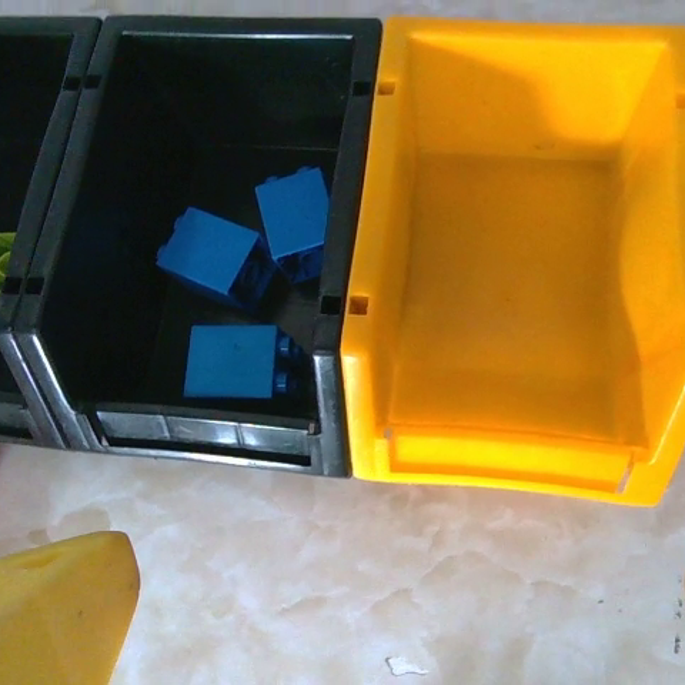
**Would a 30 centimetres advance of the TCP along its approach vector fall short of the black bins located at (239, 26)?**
No

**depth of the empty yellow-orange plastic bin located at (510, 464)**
21.6 centimetres

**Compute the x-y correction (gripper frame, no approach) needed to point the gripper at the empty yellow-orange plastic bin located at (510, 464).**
Right: 3.8 centimetres, then down: 6.2 centimetres

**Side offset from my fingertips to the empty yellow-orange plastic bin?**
Right: 3.8 centimetres

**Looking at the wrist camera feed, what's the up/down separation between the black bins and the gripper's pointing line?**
Up: 9.2 centimetres

